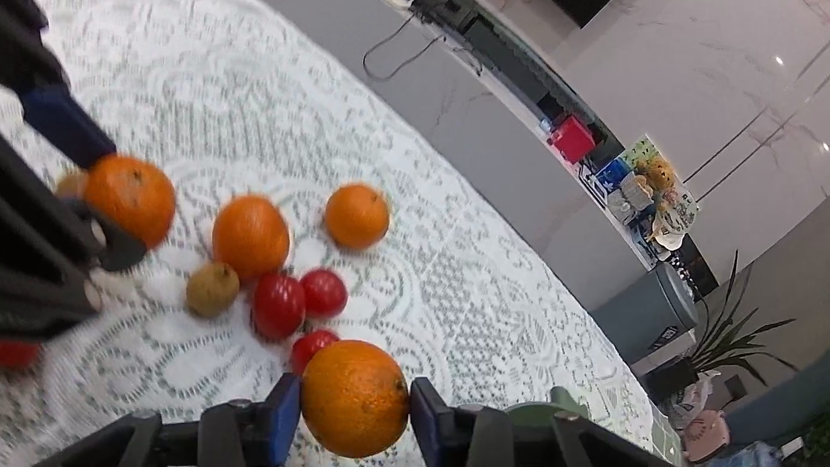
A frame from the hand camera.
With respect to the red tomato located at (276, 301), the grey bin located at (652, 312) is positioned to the right in the frame.
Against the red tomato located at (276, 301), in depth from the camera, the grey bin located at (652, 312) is farther.
